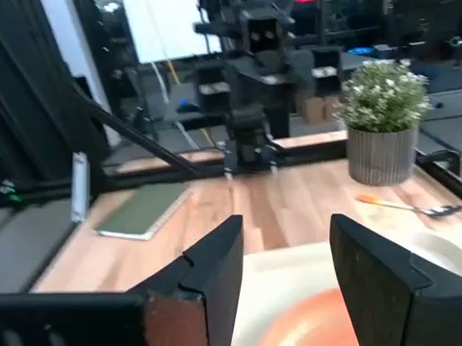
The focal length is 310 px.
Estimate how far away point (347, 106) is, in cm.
63.2
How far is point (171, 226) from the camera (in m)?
0.629
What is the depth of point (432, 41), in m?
2.597
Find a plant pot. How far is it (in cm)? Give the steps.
Pixel: (380, 152)
Edge pixels: (348, 157), (414, 156)
Size in the image = √((414 − 348)² + (157 − 156)²) = 66 px
Actual size ≈ 13.5 cm
Depth = focal length × actual size ÷ size in the image = 310 × 13.5 ÷ 66 = 63.4 cm
